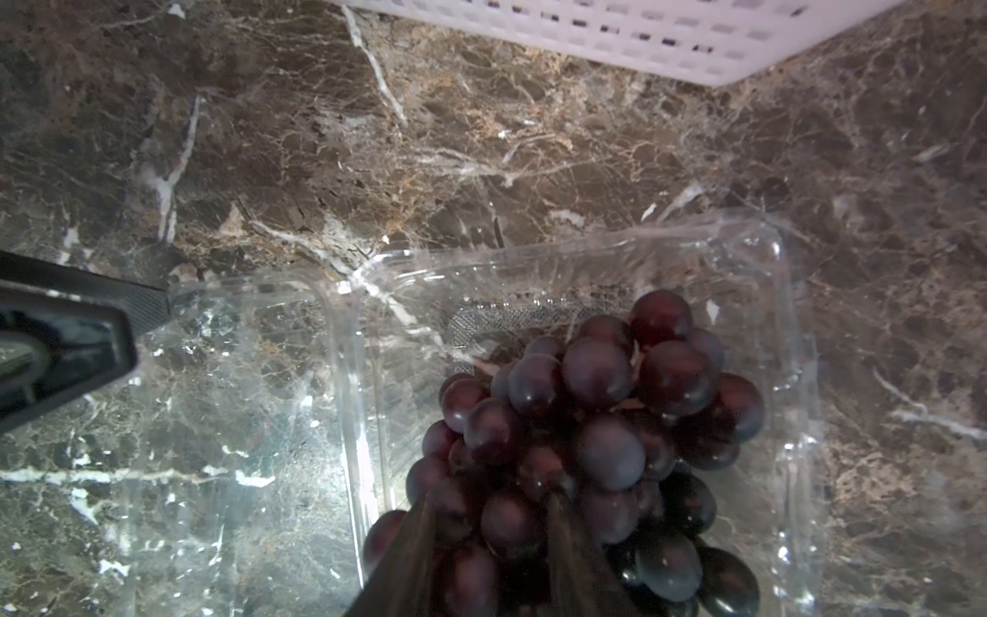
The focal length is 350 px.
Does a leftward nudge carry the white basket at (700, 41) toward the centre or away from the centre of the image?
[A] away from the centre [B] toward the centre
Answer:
B
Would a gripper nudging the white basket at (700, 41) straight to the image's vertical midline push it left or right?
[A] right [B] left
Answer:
B
